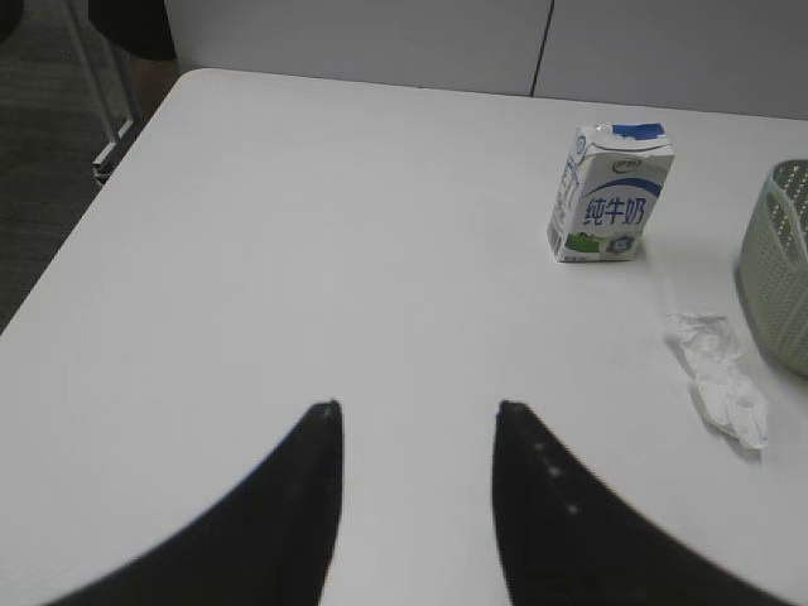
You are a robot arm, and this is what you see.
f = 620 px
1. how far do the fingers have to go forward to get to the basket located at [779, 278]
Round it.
Around 12 in
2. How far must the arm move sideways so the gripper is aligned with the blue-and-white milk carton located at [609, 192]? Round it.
6 in to the right
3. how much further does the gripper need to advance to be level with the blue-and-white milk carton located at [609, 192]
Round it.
Around 14 in
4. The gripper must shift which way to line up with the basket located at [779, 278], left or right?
Right
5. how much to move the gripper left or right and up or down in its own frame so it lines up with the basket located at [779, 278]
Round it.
10 in to the right; 3 in down
